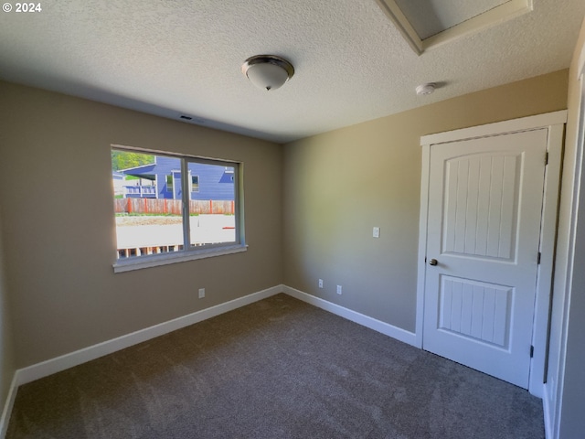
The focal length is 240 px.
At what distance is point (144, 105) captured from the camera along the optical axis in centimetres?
228

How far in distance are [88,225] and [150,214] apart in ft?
1.85

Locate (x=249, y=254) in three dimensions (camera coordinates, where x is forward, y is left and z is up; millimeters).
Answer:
(3482, 631, -511)

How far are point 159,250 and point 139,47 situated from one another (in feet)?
6.66

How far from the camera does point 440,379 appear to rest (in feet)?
6.56

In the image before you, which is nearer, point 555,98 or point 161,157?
point 555,98

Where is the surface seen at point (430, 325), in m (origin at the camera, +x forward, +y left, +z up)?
(2.35, -1.36, -1.04)

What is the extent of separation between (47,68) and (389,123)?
2.86 meters

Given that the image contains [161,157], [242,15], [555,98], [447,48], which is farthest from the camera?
[161,157]

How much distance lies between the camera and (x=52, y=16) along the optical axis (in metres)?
1.17

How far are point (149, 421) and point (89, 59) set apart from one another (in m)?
2.40

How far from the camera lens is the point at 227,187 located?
3330 millimetres

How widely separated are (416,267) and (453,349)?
79 cm

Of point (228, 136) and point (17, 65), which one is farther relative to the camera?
point (228, 136)

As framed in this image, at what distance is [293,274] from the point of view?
3756 mm

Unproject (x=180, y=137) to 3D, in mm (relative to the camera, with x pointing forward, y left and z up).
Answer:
(2734, 1278, 934)

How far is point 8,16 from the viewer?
3.84ft

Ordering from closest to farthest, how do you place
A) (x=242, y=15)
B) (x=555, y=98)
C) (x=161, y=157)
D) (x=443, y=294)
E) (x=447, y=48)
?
(x=242, y=15)
(x=447, y=48)
(x=555, y=98)
(x=443, y=294)
(x=161, y=157)

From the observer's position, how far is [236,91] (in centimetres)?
198

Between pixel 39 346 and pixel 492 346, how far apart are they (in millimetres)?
3790

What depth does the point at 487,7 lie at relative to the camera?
1.22 meters

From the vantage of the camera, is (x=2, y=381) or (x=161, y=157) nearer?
(x=2, y=381)

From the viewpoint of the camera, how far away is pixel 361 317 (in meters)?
2.91
